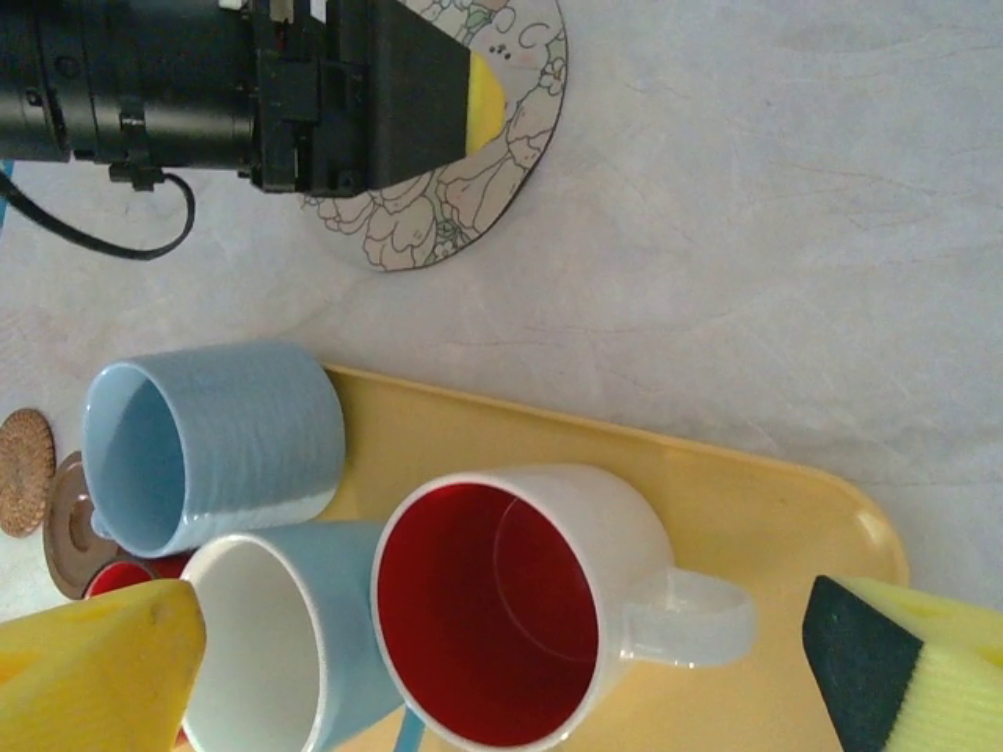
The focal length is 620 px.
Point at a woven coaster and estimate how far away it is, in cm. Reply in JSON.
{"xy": [25, 434], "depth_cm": 51.7}
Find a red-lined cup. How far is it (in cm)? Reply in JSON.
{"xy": [527, 580], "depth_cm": 25.8}
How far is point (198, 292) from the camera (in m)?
0.416
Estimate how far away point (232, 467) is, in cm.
26.4
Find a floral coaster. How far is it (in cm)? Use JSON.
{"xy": [416, 223], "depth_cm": 32.0}
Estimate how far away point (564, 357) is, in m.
0.271
